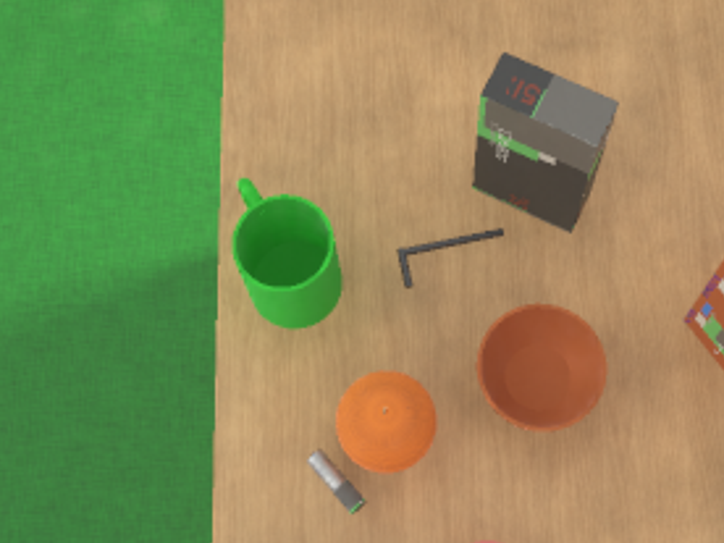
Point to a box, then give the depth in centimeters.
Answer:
[539, 140], 90.2 centimeters

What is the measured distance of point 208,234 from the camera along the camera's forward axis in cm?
190.1

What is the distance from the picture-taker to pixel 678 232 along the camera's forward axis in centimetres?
103.1

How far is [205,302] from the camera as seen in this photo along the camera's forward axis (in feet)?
6.141

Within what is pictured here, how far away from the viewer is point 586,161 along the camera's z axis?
89.5 centimetres

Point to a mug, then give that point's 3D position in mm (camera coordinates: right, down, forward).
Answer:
(287, 255), at (-57, -13, 1036)

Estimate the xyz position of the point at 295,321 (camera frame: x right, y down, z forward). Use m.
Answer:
(-0.049, 0.036, 1.002)

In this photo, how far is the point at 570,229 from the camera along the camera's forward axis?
102.5 cm

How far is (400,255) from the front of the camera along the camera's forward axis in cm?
103.0

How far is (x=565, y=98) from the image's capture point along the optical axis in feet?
2.877

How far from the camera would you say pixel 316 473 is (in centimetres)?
98.2

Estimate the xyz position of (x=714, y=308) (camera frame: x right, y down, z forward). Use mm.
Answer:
(248, 26, 934)
